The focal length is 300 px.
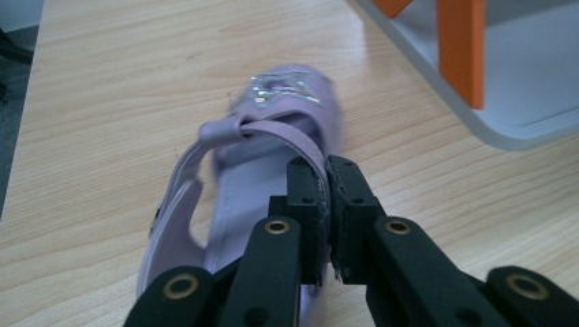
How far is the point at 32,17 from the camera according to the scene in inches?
44.11

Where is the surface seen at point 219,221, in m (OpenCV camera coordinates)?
(-0.038, 0.031, 0.161)

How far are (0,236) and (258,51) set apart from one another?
0.686ft

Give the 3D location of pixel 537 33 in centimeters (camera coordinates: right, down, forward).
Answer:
(19.2, -10.1, 22.8)

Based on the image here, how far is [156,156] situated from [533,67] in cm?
26.8

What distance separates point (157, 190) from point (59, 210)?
0.059 metres

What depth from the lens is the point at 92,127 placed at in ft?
0.689

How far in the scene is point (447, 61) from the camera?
193 millimetres

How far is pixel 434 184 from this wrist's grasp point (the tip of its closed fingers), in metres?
0.096

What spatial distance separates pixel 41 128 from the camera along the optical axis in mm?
212

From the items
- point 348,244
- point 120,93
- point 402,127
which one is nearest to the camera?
point 348,244

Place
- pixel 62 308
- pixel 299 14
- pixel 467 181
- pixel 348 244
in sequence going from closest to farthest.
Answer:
pixel 348 244, pixel 62 308, pixel 467 181, pixel 299 14

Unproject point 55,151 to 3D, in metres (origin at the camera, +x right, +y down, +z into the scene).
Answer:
(-0.159, -0.008, 0.200)

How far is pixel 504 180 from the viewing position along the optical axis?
172mm

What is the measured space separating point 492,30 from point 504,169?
0.416ft

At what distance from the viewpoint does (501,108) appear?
0.620ft

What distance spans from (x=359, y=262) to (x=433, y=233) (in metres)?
0.099

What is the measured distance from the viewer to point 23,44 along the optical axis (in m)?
1.094

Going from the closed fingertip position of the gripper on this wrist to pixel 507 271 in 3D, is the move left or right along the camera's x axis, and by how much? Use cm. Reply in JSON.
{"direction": "right", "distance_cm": 3.2}

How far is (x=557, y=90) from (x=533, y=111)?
29 mm

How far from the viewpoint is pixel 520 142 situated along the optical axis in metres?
0.176

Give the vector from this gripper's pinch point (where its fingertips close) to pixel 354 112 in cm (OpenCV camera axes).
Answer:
(3.5, -4.3, 9.2)

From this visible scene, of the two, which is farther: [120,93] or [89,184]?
[120,93]

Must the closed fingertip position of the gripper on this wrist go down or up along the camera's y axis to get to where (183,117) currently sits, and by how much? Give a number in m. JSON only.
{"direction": "up", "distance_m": 0.040}

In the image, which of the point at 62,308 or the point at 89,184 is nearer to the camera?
the point at 62,308

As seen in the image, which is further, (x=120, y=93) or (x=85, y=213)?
(x=120, y=93)

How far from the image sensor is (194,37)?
26.0 cm
